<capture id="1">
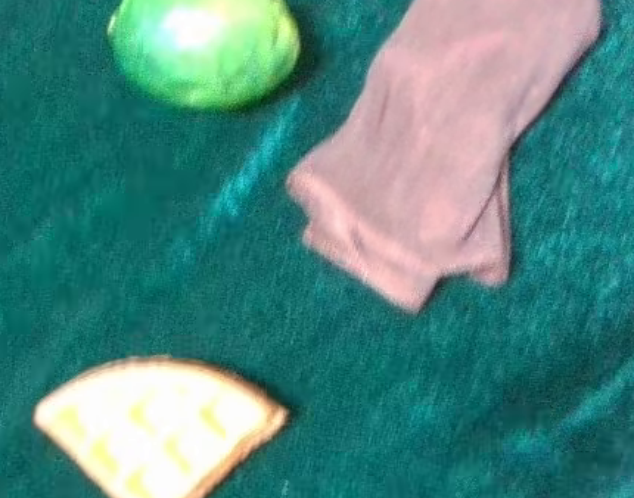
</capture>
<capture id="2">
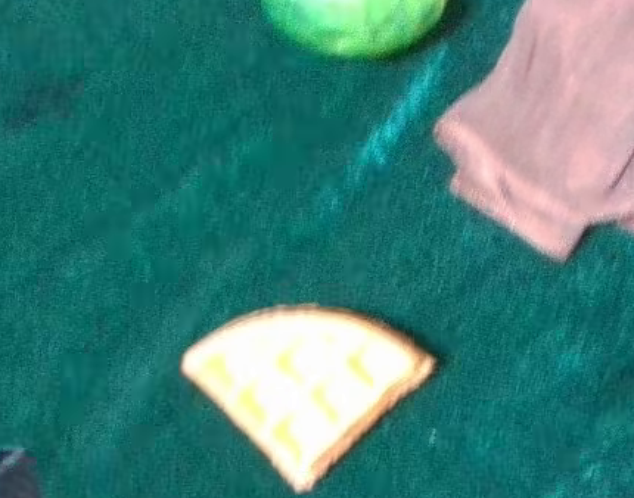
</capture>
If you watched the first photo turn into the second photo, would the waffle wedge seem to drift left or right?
right
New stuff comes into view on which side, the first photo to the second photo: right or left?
left
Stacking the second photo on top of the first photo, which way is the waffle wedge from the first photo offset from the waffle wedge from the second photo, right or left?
left
